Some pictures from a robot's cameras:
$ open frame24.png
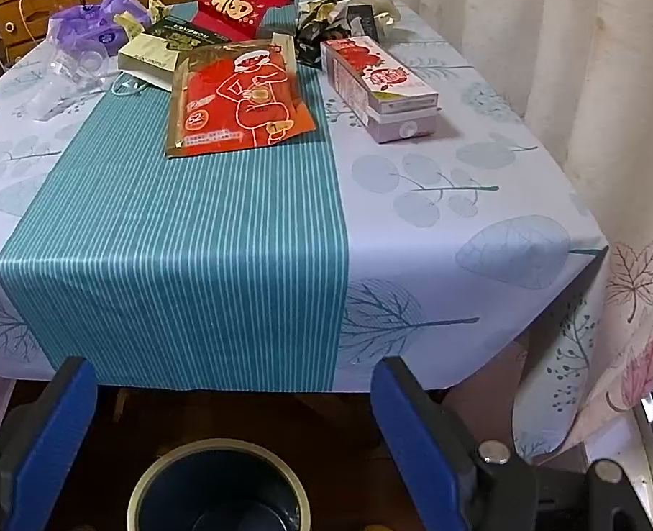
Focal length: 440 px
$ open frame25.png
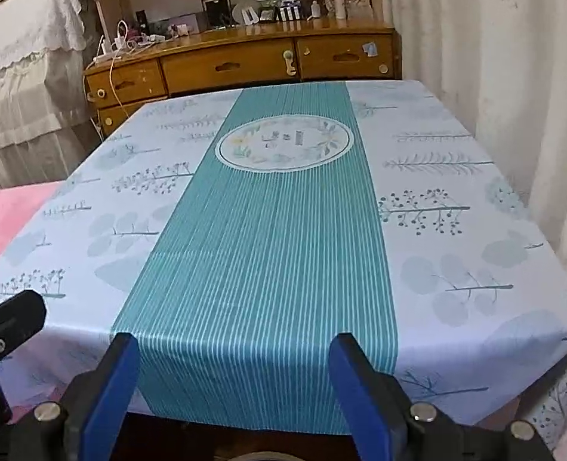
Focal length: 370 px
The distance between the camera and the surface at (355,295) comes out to 28.6 centimetres.
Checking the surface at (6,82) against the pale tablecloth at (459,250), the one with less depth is the pale tablecloth at (459,250).
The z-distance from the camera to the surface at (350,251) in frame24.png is 24.8 centimetres.
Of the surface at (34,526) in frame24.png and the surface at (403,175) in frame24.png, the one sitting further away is the surface at (403,175) in frame24.png.
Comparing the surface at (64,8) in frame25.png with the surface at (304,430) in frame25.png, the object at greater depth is the surface at (64,8) in frame25.png.
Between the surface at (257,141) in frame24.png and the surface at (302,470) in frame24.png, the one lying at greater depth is the surface at (302,470) in frame24.png.
